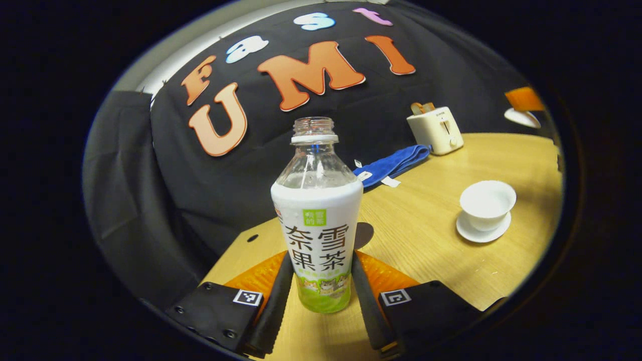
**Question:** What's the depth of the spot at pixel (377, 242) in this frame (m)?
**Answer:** About 0.234 m.

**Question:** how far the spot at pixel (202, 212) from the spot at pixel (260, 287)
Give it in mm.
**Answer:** About 788 mm.

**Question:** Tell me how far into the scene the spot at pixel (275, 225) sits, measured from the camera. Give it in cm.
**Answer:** About 59.0 cm.

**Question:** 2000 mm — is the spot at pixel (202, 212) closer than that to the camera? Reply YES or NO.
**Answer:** YES.

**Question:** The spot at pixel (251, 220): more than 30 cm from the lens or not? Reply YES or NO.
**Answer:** YES.

